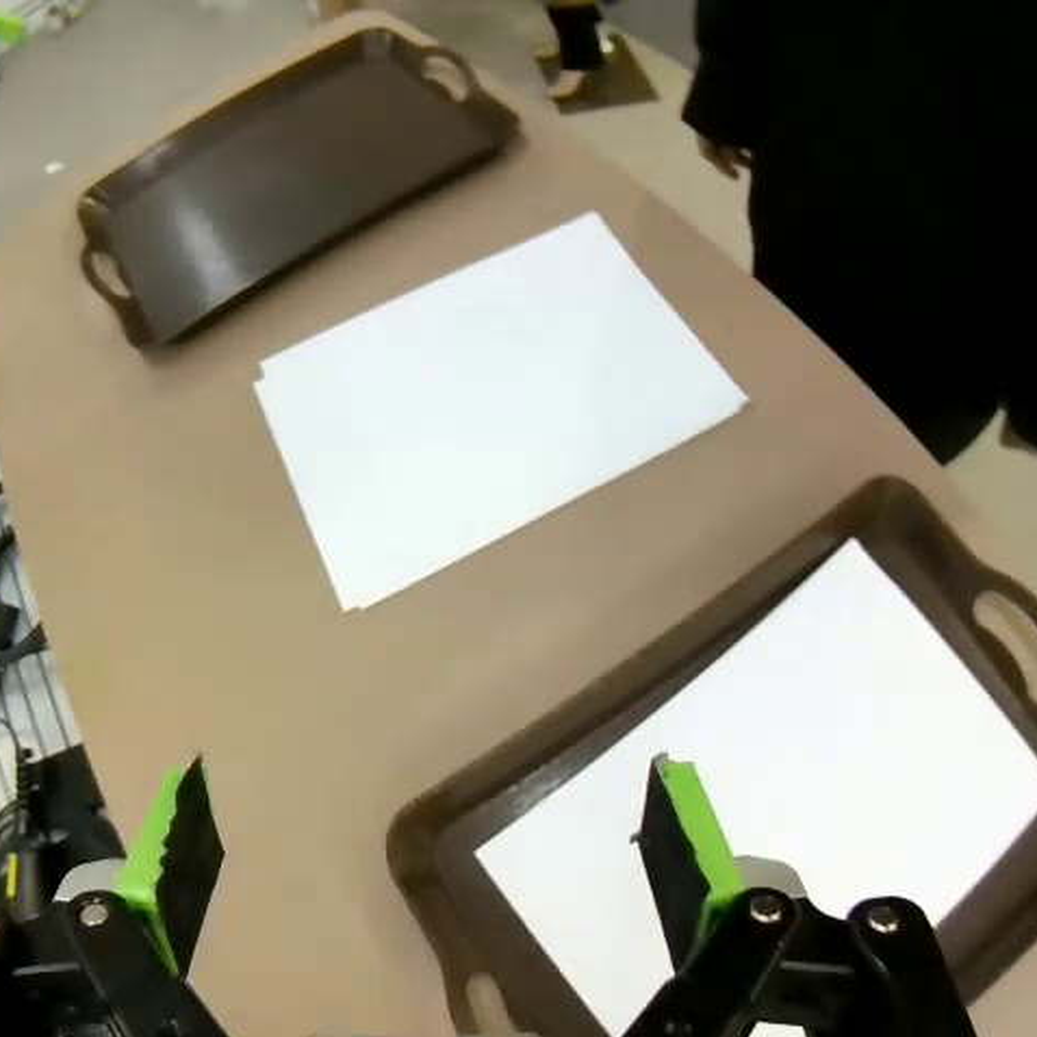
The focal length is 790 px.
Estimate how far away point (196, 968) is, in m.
0.43
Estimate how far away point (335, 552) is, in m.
0.52
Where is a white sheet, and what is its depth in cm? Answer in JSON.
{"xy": [476, 402], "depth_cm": 54.3}
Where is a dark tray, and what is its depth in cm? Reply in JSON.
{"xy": [374, 120], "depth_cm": 69.1}
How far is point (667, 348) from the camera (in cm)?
52.6
